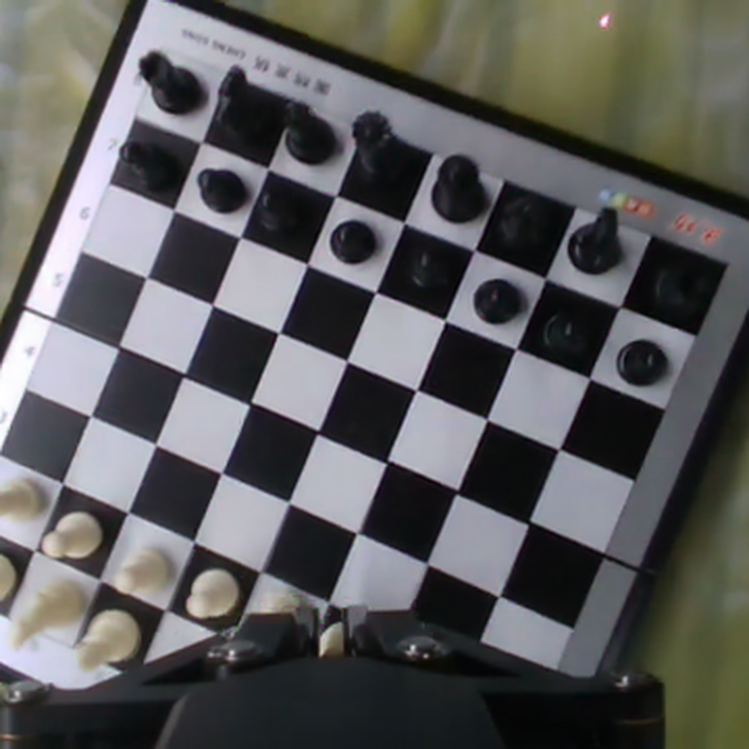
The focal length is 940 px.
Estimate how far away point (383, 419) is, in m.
0.28
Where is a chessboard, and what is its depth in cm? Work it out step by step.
Location: (363, 396)
Edge pixels: (16, 295), (662, 555)
Size in the image = sqrt((662 - 16)^2 + (555 - 295)^2) = 696 px
Actual size: about 20.8 cm
Depth = focal length * actual size / size in the image = 940 * 20.8 / 696 = 28.1 cm
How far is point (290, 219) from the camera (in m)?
0.28
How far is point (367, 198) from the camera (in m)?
0.28
